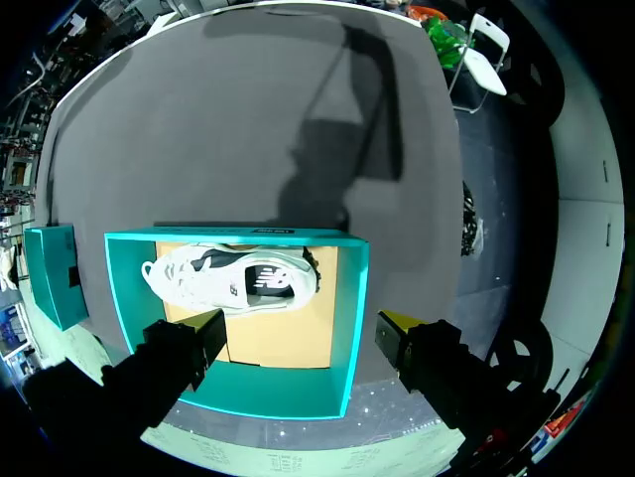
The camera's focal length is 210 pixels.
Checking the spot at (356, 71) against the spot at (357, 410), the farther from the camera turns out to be the spot at (357, 410).
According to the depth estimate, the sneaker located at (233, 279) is 25.3 centimetres from the camera.
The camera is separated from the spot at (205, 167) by 33.6 centimetres.
